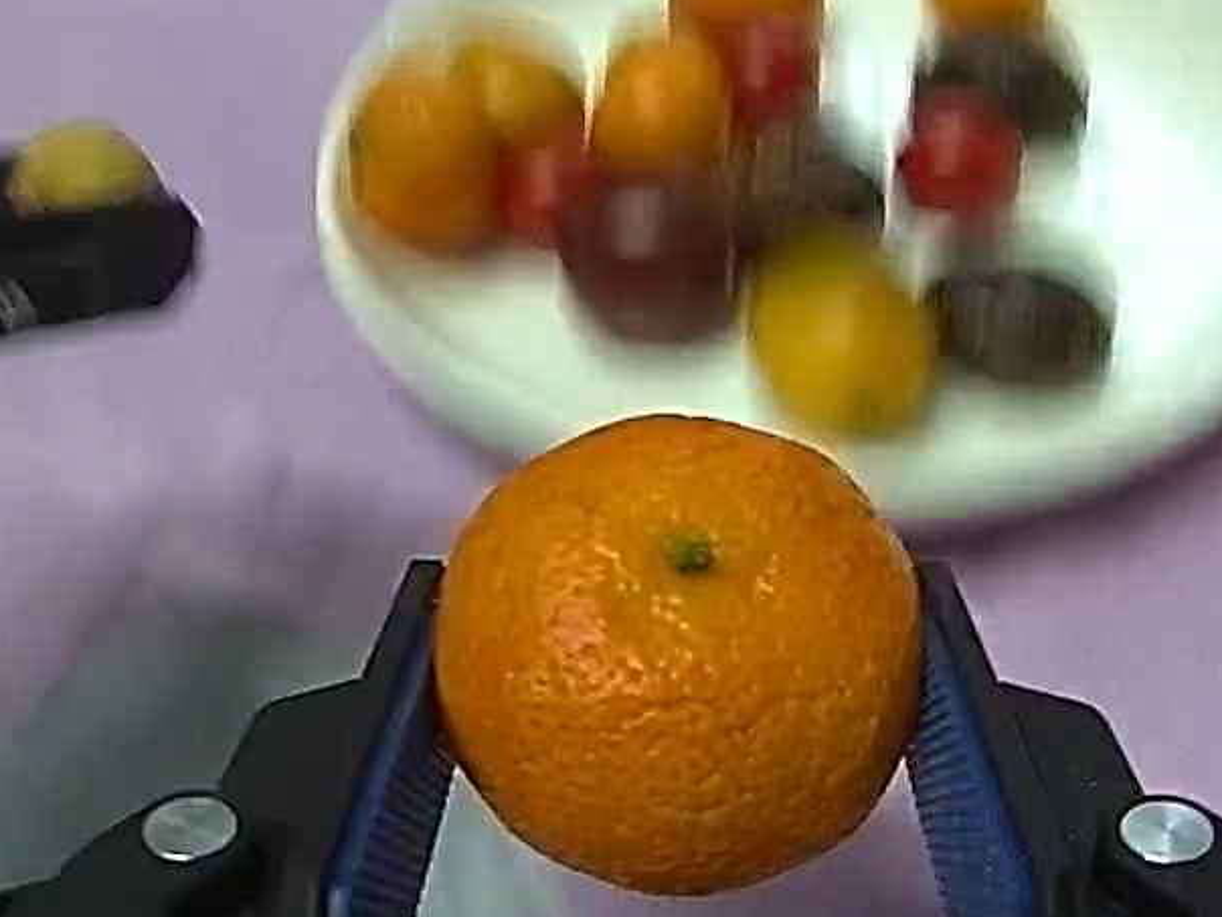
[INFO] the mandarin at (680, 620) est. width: 4.1 cm
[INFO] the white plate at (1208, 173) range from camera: 30.4 cm
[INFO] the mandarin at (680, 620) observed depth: 9.5 cm
